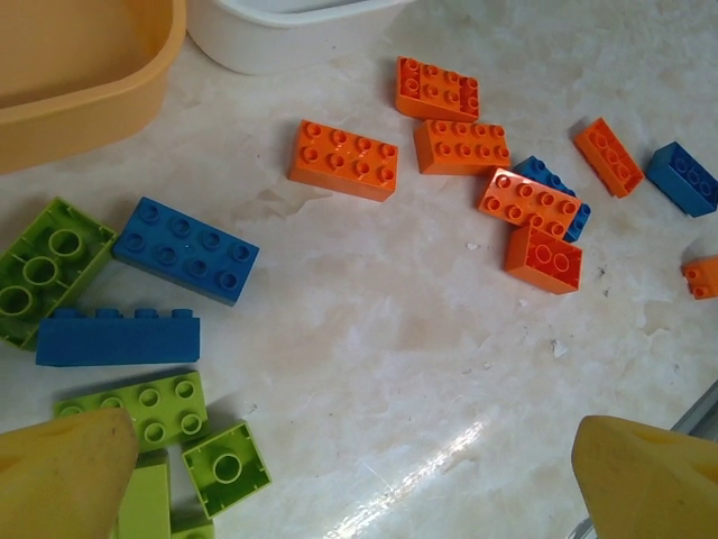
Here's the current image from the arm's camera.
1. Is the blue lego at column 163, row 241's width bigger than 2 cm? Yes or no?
Yes.
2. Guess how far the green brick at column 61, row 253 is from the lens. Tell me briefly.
Approximately 20.8 cm.
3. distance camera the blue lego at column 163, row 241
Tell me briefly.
Depth: 21.7 cm.
